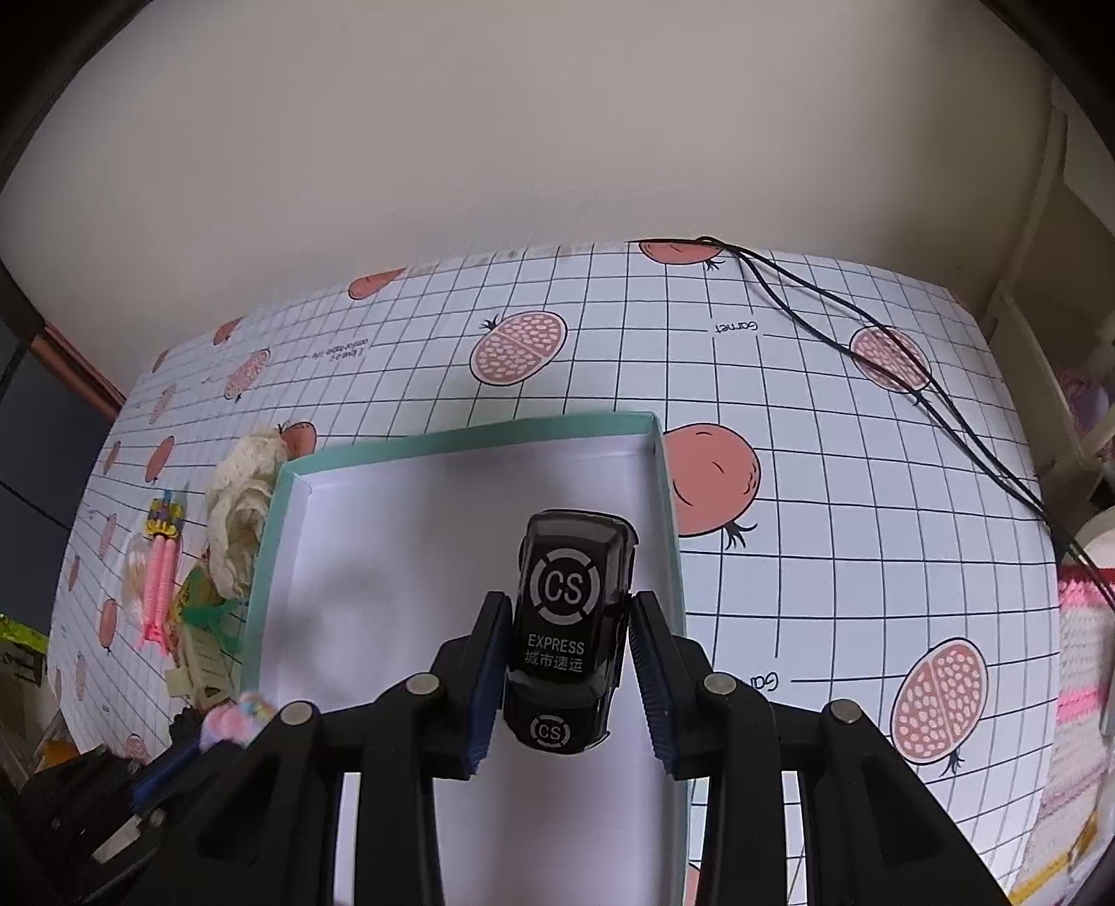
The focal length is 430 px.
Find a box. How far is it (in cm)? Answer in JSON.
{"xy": [474, 435], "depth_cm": 21.8}
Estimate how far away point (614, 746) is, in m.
0.156
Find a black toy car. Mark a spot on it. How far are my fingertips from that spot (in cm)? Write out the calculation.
Where the fingertips would meet: at (559, 612), depth ≈ 12.9 cm
Black toy car: at (568, 592), depth ≈ 10.1 cm
Forward = object depth − fingertip depth = 10.1 − 12.9 = -2.8 cm
Right of the fingertips ≈ 0.2 cm
Down from the fingertips ≈ -1.3 cm
Distance = √(forward² + right² + down²) = √((-2.8)² + 0.2² + (-1.3)²) = 3.1 cm
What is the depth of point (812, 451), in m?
0.199
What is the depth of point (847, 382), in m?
0.211
